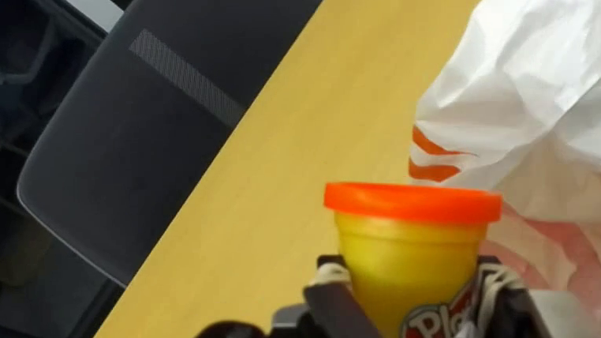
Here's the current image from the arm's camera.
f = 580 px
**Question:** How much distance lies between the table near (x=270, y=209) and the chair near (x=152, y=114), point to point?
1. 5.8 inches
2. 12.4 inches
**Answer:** 2. 12.4 inches

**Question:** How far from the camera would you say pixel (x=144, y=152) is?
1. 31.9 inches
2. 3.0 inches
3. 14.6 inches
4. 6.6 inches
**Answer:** 1. 31.9 inches

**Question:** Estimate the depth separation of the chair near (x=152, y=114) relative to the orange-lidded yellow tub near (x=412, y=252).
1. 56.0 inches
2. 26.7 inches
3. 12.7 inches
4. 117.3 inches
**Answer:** 2. 26.7 inches

